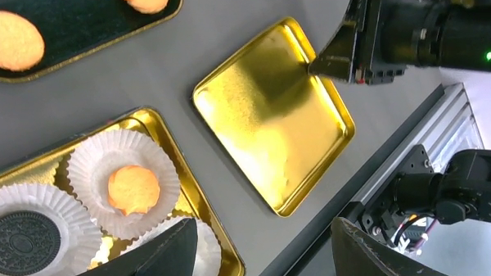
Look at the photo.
<question>Which side of the image is free of the orange cookie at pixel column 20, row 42, left or right?</question>
<answer>right</answer>
<question>If the image gets a direction arrow showing which way the orange cookie must move to reach the gripper, does it point left or right?</question>
<answer>right</answer>
